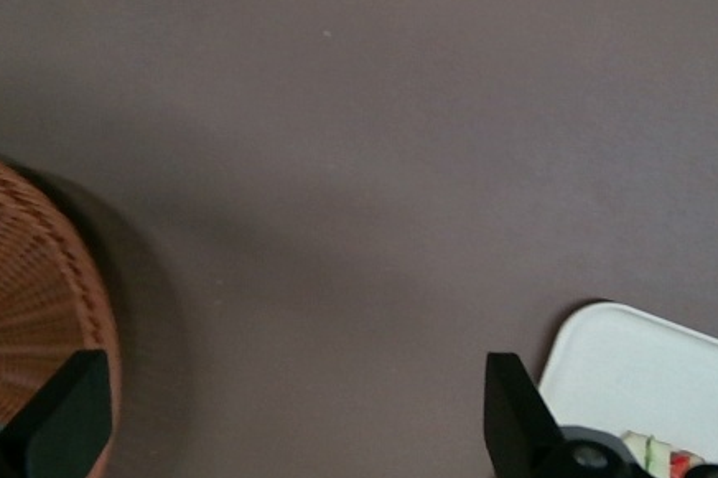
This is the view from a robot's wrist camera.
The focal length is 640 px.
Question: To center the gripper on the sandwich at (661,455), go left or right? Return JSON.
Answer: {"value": "right"}

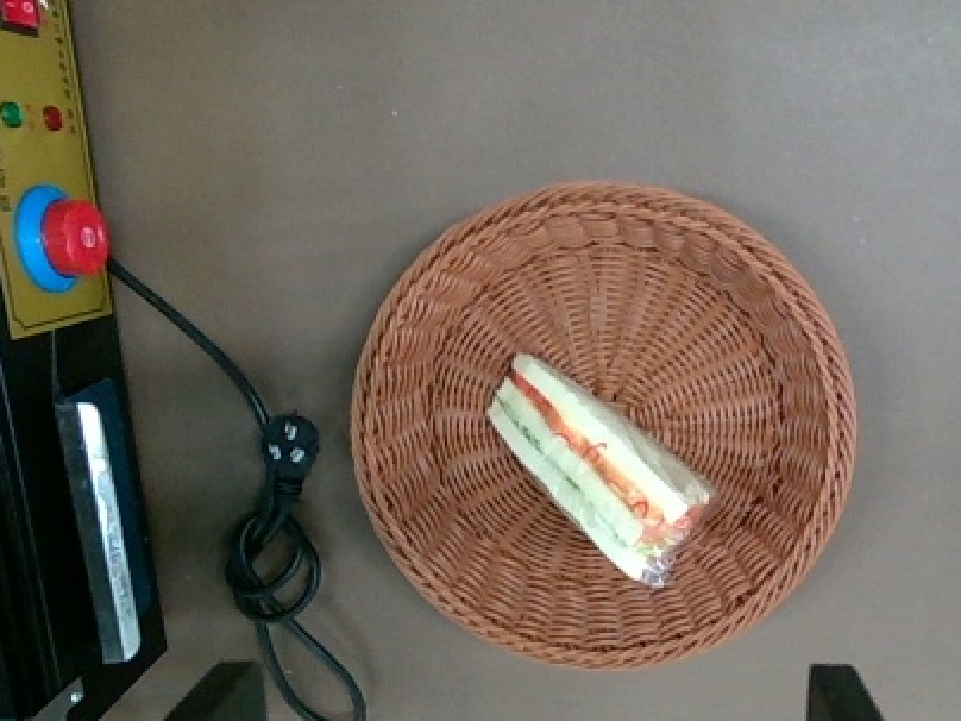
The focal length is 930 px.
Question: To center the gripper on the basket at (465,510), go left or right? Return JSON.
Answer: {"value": "left"}

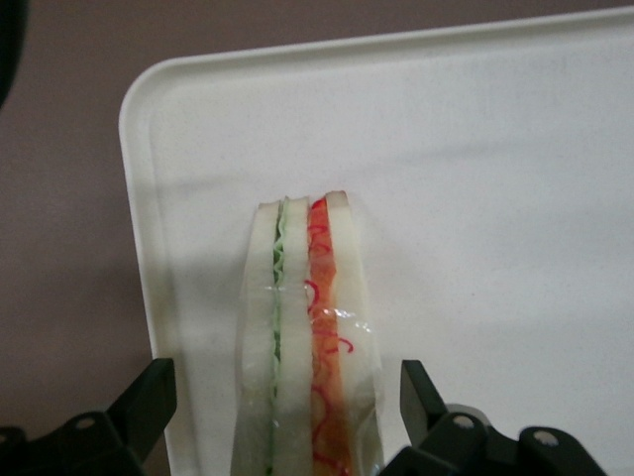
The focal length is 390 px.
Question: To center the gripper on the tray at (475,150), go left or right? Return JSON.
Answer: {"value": "right"}

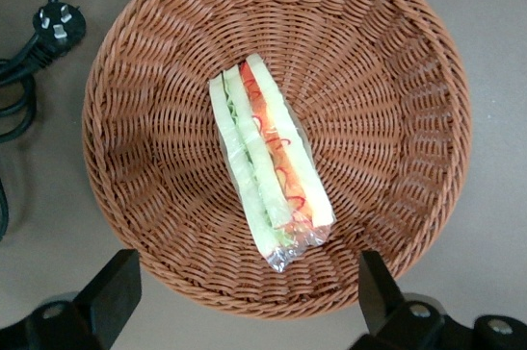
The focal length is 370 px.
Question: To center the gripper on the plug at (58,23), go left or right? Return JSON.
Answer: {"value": "left"}

